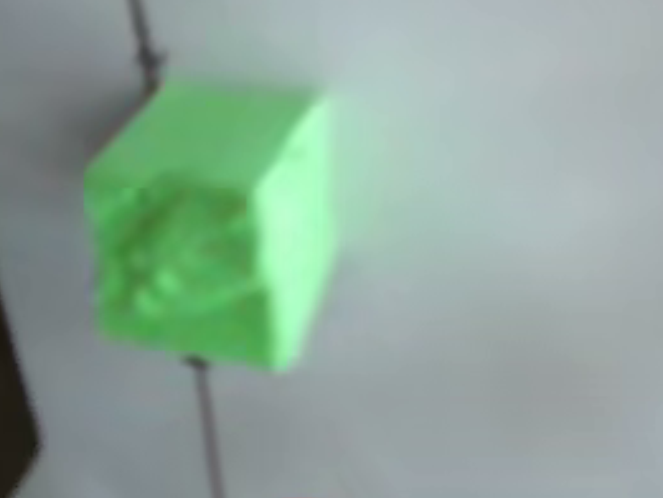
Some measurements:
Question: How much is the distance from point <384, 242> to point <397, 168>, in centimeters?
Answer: About 1.5 centimetres.

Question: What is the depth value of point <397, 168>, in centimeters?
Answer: It's about 14.0 centimetres away.

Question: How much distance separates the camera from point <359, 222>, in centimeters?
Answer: 14.7 centimetres or so.

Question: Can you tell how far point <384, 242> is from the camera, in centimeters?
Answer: Somewhere near 14.9 centimetres.

